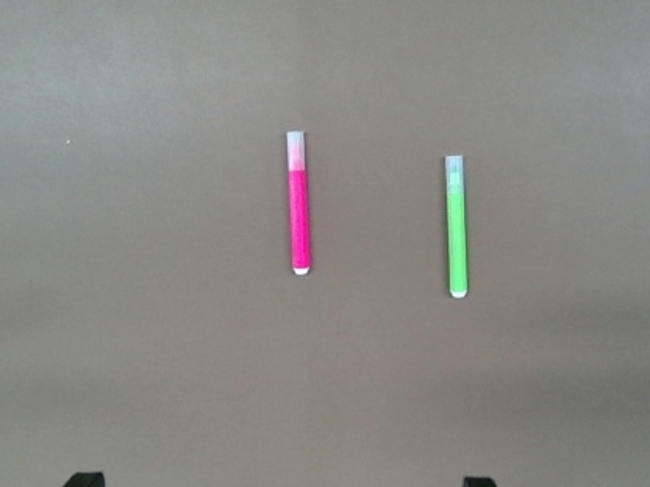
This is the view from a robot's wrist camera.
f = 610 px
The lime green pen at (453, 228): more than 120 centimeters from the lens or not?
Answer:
No
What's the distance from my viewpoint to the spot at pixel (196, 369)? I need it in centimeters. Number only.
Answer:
61
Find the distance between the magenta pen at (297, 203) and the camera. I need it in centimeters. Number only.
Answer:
58
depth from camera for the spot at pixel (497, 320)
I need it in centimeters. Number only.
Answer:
58
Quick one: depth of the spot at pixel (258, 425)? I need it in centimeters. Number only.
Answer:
61
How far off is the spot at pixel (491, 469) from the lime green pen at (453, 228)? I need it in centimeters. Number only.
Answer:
25
